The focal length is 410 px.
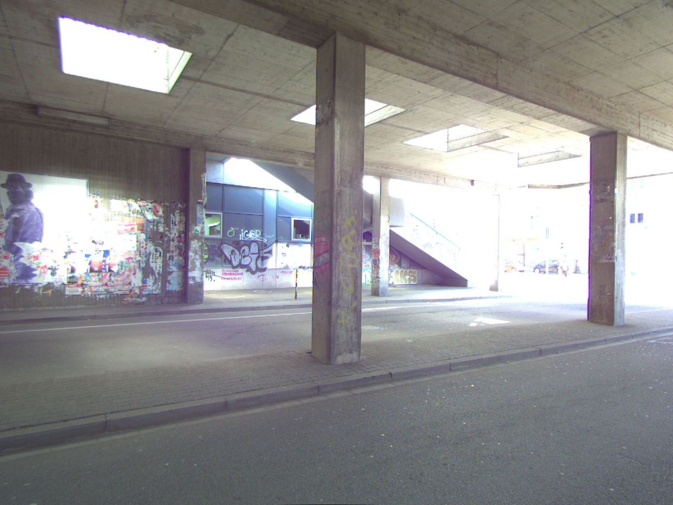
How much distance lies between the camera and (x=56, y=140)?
10.6m

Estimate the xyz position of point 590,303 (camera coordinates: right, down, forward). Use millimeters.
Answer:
(5663, 1097, 9305)

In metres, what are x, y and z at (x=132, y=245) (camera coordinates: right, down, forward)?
(-5.73, -0.18, 11.56)

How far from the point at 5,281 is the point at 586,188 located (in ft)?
46.0

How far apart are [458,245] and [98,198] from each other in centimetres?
1603

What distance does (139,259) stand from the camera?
1166 centimetres

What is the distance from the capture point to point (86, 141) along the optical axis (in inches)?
430

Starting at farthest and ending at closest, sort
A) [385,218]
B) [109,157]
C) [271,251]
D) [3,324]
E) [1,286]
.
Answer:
1. [271,251]
2. [385,218]
3. [109,157]
4. [1,286]
5. [3,324]

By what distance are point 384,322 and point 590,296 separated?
465 centimetres

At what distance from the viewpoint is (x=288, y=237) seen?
1795 centimetres

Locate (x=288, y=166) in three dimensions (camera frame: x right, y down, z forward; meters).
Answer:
(-1.70, -2.90, 14.56)

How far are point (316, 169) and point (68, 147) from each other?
871 centimetres

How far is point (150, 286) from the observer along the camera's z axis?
38.6ft

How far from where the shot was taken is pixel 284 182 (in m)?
16.2

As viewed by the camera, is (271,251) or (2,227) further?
(271,251)

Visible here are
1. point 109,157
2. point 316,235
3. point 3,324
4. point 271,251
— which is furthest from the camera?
point 271,251

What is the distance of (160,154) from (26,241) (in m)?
3.98

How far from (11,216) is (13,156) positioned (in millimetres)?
1393

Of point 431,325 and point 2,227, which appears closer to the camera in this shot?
point 431,325

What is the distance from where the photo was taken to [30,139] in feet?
33.7

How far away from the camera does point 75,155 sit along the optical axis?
426 inches

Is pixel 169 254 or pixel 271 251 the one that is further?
pixel 271 251

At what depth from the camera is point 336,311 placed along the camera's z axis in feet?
17.3
